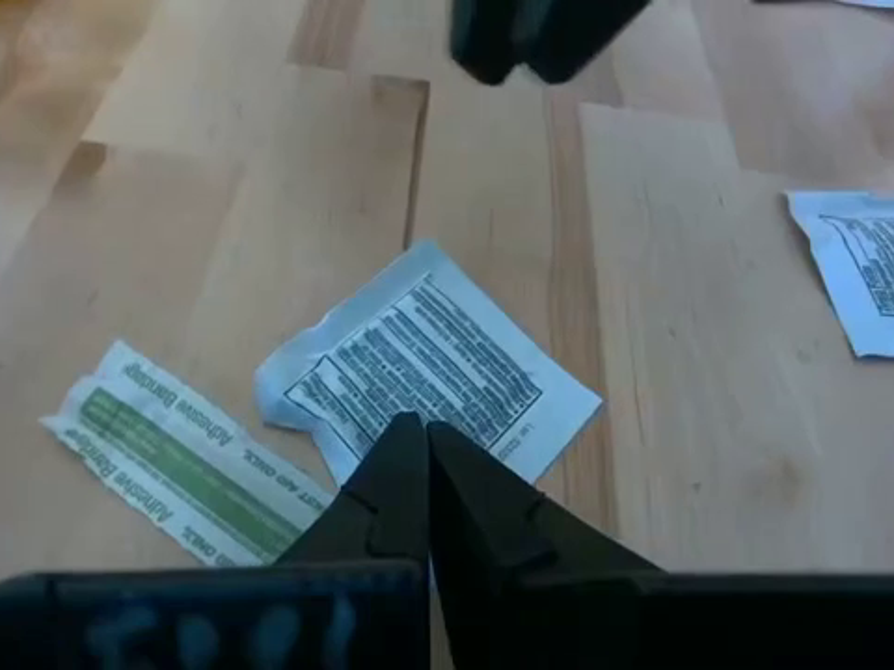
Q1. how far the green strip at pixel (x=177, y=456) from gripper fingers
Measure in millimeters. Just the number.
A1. 46

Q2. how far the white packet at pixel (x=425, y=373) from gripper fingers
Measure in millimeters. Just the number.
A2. 17

